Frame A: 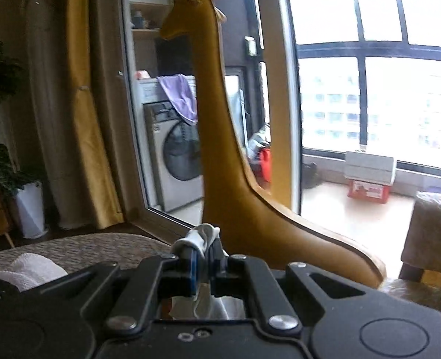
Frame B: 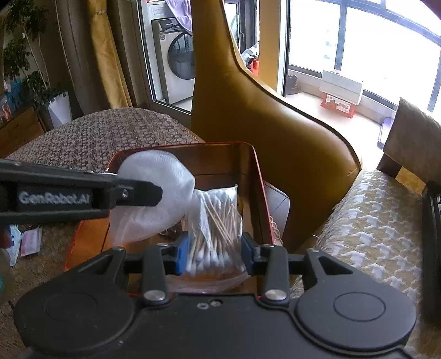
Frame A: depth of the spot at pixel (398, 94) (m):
1.81
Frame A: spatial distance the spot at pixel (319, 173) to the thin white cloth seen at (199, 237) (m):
2.48
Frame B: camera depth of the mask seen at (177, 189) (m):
0.14
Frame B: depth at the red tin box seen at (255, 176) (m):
0.21
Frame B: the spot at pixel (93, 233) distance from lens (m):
0.19
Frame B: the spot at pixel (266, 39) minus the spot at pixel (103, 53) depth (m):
-0.49
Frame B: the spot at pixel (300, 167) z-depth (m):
0.50
